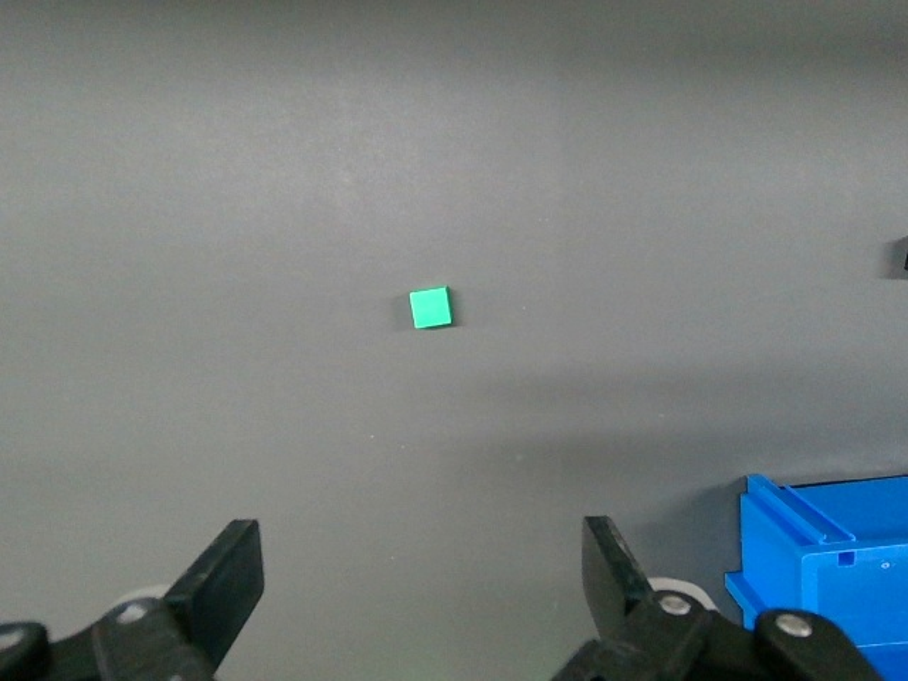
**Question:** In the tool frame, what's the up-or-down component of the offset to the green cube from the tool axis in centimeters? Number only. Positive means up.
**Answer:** 6.9

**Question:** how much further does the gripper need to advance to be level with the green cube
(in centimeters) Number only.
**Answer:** 37.9

